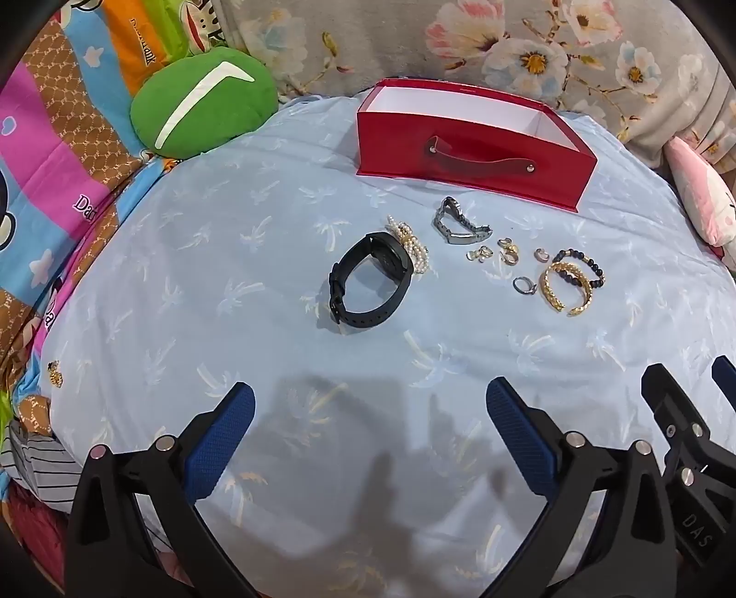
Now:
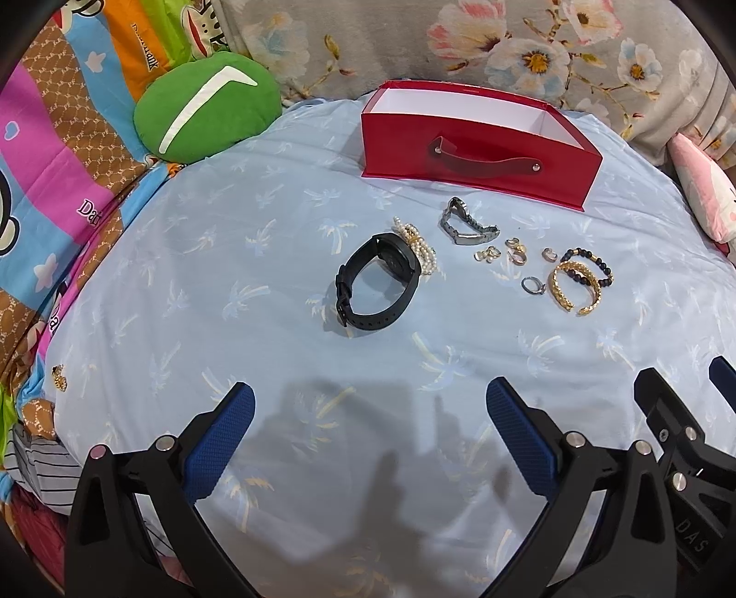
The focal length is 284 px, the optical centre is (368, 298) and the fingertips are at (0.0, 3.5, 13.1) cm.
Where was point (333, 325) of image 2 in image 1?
[326, 322]
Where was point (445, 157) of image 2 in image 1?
[440, 157]
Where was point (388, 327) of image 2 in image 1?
[380, 325]
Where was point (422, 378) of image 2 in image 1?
[413, 375]
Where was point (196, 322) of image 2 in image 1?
[190, 319]
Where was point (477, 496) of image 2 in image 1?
[469, 493]
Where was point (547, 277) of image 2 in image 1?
[539, 277]
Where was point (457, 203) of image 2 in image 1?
[451, 203]
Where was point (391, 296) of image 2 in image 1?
[383, 294]
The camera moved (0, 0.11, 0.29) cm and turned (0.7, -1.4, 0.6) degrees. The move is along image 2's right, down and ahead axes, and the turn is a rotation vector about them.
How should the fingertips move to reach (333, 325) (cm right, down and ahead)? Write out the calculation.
Same point in image 1: (326, 322)
Lens distortion: small
Without the rotation = (326, 322) rotated by (-0.7, 1.4, -0.6) degrees = (333, 326)
Parallax in y = 326 - 325 = 1 px, too small to triangulate
Estimated depth ≈ 22.7 cm
Right of the camera = (x - centre x) * depth / focal length = (333 - 368) * 22.7 / 284 = -2.8 cm
Down from the camera = (y - centre y) * depth / focal length = (325 - 298) * 22.7 / 284 = 2.2 cm
From the fingertips = (right, down, depth) - fingertips = (-2.8, 2.2, 22.7) - (0.0, 3.5, 13.1) = (-2.8, -1.3, 9.6) cm
Between the fingers? no
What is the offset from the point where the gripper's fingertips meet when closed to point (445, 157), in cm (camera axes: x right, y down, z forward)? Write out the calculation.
Same point in image 1: (440, 157)
Lens distortion: too large to triangulate
Estimated depth ≈ 28.7 cm
Right of the camera ≈ 8.8 cm
Down from the camera ≈ -16.1 cm
From the fingertips = (right, down, depth) - fingertips = (8.8, -16.1, 28.7) - (0.0, 3.5, 13.1) = (8.8, -19.6, 15.6) cm
Between the fingers? no
